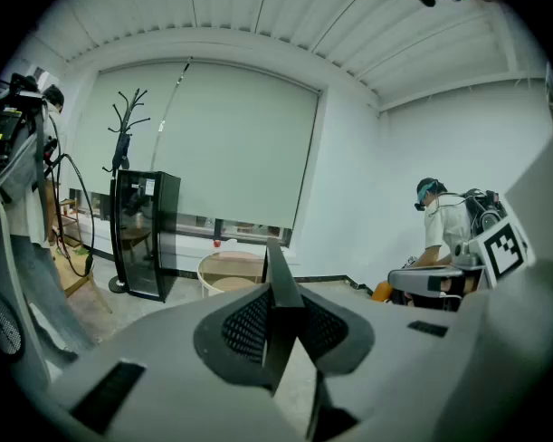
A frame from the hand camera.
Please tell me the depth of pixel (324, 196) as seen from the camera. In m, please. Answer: From where the picture was taken, pixel (324, 196) is about 1.491 metres away.
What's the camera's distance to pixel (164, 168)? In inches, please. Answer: The camera sees pixel (164, 168) at a depth of 46.2 inches.
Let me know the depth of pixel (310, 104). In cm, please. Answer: The distance between the lens and pixel (310, 104) is 141.0 centimetres.
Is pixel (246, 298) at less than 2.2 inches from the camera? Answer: nope
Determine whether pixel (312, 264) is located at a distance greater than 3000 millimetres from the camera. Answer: nope
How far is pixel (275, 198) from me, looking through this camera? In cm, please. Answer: From the lens, pixel (275, 198) is about 155.9 centimetres away.
